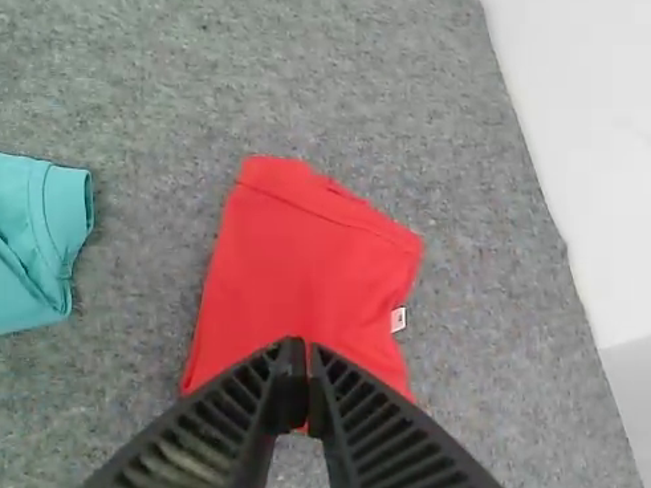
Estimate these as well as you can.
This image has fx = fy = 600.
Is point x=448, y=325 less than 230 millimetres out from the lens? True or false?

False

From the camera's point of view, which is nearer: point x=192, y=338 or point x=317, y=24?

Point x=192, y=338

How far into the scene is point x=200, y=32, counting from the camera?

About 457 millimetres

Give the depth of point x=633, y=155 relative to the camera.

About 512 millimetres

